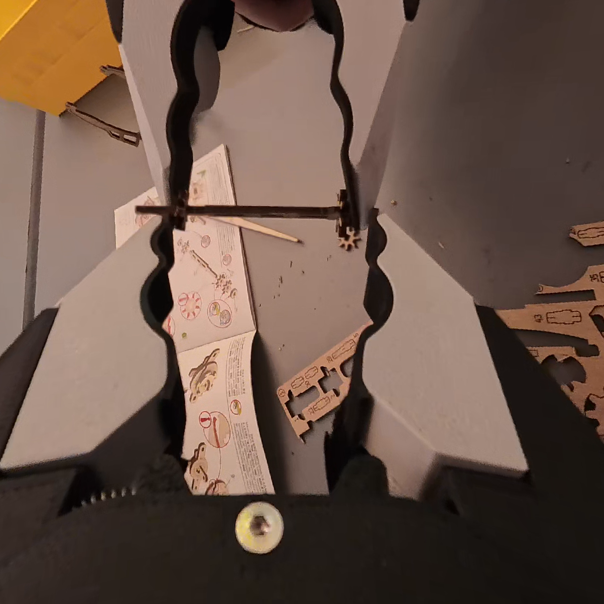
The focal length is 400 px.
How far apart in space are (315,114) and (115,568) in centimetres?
27.8

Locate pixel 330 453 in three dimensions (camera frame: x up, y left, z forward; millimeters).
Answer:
(-85, -15, 247)

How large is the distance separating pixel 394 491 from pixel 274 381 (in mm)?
196

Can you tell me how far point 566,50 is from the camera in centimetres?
20.1

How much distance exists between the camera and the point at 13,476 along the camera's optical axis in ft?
0.200

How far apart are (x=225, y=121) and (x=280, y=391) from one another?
0.218 meters

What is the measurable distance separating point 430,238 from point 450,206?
0.020m

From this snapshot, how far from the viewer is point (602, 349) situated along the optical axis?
187mm

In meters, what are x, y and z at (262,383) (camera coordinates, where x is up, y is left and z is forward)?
(-0.052, 0.027, 0.274)

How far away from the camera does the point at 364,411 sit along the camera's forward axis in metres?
0.075

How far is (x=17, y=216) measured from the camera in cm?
47.7

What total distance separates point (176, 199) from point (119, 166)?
0.979 feet

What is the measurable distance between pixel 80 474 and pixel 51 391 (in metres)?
0.018

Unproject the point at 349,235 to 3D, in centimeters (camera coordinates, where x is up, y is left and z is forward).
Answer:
(4.3, -2.9, 24.9)

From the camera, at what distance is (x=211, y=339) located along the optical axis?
0.297m

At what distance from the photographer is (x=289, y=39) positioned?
288 millimetres

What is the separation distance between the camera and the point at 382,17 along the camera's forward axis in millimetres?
109

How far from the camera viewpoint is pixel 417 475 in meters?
0.071
